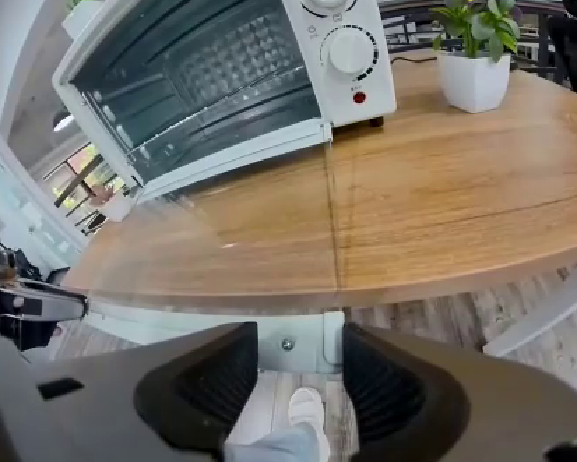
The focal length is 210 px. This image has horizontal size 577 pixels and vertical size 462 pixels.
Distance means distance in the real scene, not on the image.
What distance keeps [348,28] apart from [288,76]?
0.080 m

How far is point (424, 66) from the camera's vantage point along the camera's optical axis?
38.8cm

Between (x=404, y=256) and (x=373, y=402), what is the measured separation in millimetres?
76

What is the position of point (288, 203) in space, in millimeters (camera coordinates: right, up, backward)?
(0, 25, -185)

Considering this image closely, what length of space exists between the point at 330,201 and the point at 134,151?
0.345m

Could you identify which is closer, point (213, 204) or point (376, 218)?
point (376, 218)

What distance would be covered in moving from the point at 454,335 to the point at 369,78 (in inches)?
34.71

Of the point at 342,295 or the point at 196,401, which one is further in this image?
the point at 342,295

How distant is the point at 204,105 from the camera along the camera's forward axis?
1.425ft

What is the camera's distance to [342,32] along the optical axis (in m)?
0.138

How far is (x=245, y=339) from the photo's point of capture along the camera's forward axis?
0.091 m

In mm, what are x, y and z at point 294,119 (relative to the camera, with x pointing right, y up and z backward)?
(6, 137, -239)

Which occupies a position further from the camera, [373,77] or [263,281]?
[373,77]

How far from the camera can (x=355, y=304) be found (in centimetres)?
11.4

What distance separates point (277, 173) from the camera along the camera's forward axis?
0.230m

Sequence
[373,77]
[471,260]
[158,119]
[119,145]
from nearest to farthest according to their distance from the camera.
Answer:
[471,260]
[373,77]
[119,145]
[158,119]

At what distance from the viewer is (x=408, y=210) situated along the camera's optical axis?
0.130m

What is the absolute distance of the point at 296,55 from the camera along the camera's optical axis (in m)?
0.336

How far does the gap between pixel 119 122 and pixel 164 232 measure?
0.735 ft

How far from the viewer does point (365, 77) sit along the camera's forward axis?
16.5cm

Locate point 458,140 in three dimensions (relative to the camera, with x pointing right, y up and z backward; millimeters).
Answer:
(162, 86, -156)

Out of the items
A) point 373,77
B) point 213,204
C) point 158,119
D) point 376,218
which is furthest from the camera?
point 158,119

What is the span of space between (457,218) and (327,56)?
17.5 cm
